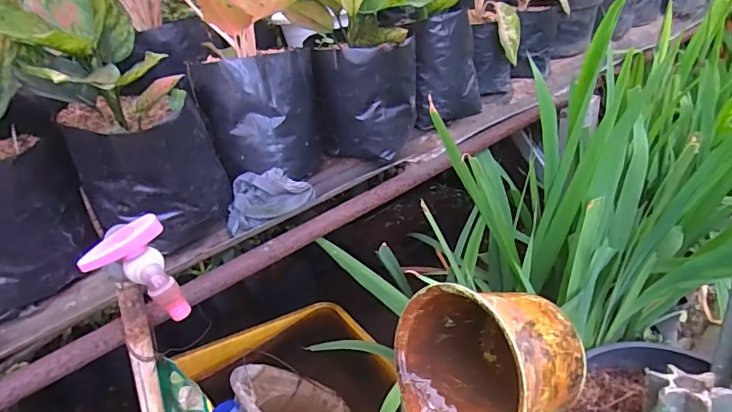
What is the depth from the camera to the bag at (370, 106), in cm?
68.6
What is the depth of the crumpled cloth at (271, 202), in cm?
58.4
